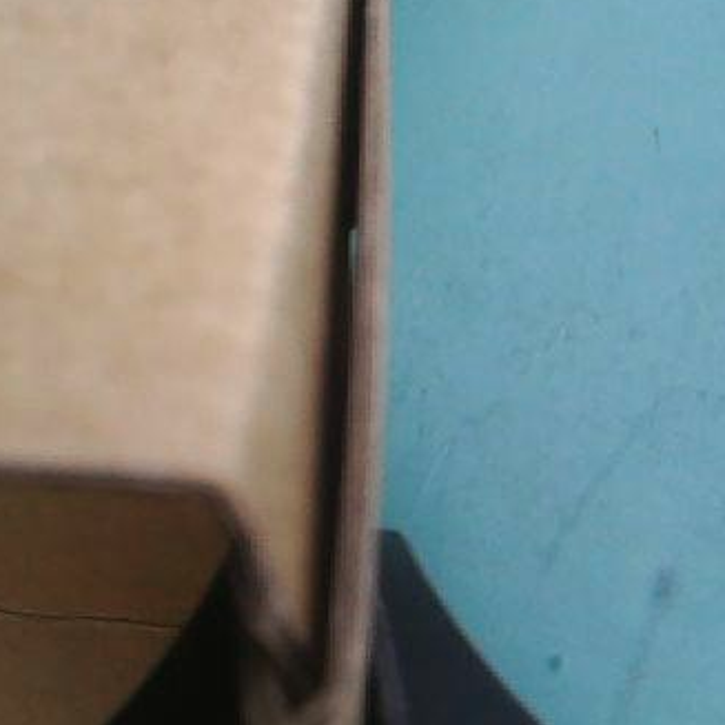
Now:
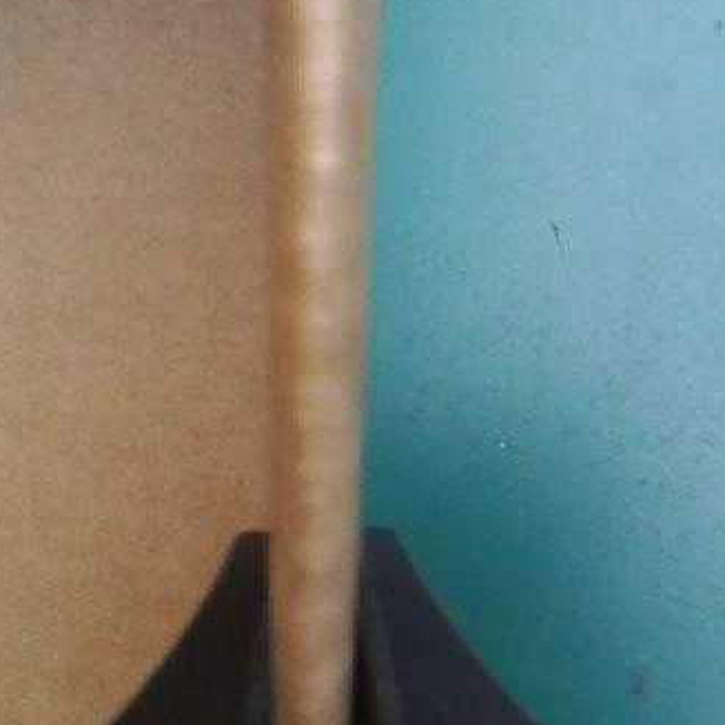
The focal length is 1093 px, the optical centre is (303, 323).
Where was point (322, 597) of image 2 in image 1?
moved
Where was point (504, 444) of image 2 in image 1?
[569, 331]
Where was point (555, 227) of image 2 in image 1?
[660, 131]
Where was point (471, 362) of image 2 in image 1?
[549, 245]
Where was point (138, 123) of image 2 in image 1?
out of view
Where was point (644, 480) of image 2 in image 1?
[707, 392]
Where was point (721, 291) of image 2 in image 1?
out of view
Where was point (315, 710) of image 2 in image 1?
moved
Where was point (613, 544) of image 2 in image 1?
[664, 448]
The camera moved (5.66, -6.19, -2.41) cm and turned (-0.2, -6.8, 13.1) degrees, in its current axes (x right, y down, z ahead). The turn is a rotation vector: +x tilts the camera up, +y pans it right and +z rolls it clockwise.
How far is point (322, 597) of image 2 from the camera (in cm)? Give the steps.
Same point in image 1: it moved, so can't triangulate
Depth ≈ 8.7 cm
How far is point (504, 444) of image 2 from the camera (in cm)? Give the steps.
Same point in image 1: (569, 331)
Lens distortion: small
Without the rotation = (569, 331) rotated by (0.2, 6.8, -13.1) degrees = (704, 250)
Disparity in x = 704 − 504 = 200 px
Pixels from centre = 704 − 303 = 401 px
Depth = (focal length × move right − pixels from centre × move ahead) / disparity = (1093 × 5.66 − 401 × (-2.41)) / 200 = (6186.38 − (-966.41)) / 200 = 7152.79 / 200 = 35.8 cm
